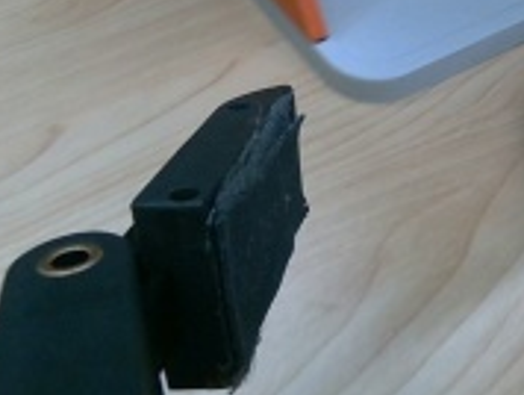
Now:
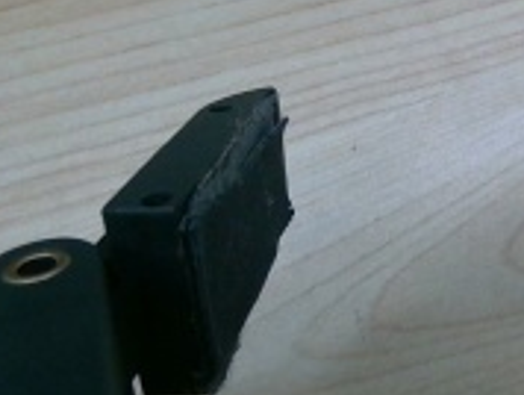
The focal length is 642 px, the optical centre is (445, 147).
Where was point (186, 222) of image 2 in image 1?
on the gripper
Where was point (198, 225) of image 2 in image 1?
on the gripper
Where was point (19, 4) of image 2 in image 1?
out of view
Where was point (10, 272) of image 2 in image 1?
on the gripper
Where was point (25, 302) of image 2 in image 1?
on the gripper
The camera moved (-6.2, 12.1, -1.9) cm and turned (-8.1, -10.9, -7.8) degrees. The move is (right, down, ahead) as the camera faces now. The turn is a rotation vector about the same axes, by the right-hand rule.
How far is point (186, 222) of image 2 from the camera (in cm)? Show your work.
Match in image 1: it moves with the camera, so can't triangulate
Estimated depth ≈ 7.1 cm
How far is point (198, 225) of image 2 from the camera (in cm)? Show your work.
Match in image 1: it moves with the camera, so can't triangulate
Estimated depth ≈ 7.2 cm
